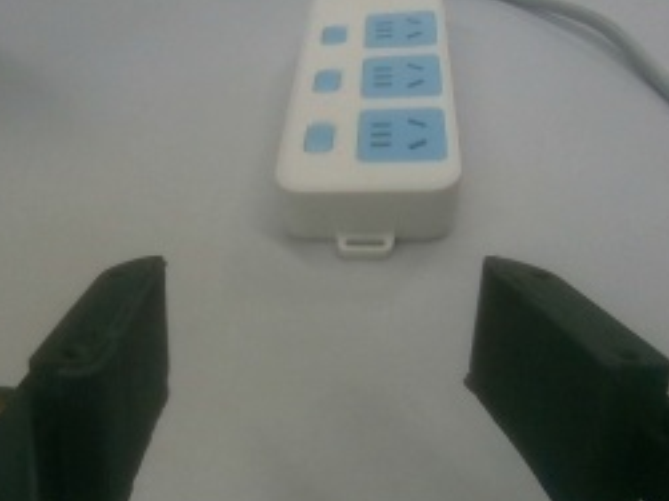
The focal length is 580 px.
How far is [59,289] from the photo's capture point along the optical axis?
9.14 inches

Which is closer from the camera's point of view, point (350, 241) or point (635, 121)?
point (350, 241)

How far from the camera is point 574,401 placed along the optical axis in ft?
0.26

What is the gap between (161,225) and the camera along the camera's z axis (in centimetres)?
25.4

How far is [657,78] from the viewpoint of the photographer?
0.966 ft

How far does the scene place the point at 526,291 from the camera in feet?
0.30

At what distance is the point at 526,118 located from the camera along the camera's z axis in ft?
0.94

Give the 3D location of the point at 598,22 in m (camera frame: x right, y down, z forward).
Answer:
(0.139, -0.121, 0.326)

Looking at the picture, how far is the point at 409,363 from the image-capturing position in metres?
0.20

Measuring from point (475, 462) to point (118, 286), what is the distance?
13.3cm

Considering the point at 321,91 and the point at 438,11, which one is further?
the point at 438,11

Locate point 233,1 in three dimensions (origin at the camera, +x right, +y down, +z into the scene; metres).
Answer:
(-0.071, -0.172, 0.396)

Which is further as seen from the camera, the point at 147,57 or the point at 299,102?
the point at 147,57

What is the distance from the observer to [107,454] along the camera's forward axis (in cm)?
6.6

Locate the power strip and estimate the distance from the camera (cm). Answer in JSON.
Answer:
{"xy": [374, 110], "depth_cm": 24.9}

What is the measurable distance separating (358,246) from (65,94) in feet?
0.71

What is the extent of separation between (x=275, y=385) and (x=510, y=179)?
0.14 m
